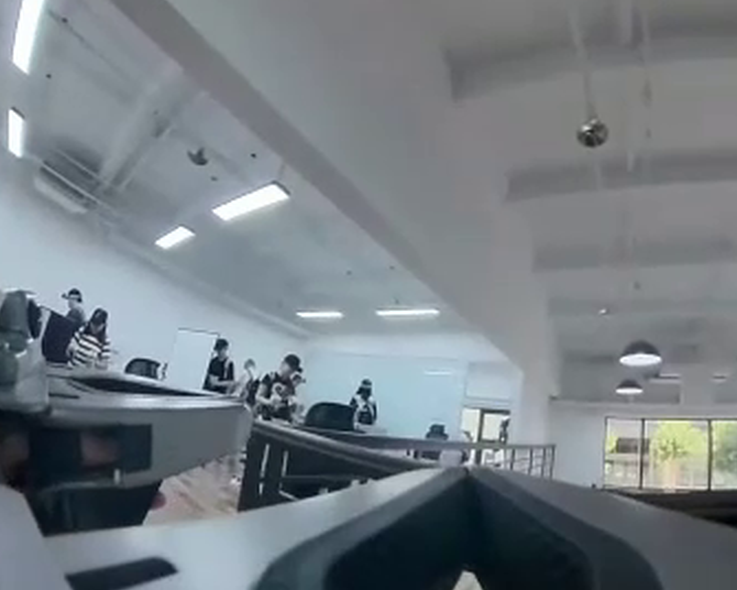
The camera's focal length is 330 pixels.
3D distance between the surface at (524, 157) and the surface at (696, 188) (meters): 1.79
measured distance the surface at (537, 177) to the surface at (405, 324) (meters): 3.62
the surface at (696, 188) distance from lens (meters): 2.12
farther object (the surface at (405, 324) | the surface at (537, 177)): surface at (405, 324)
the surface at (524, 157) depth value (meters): 2.85
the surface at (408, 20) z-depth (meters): 1.91
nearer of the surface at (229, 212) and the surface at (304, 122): surface at (304, 122)
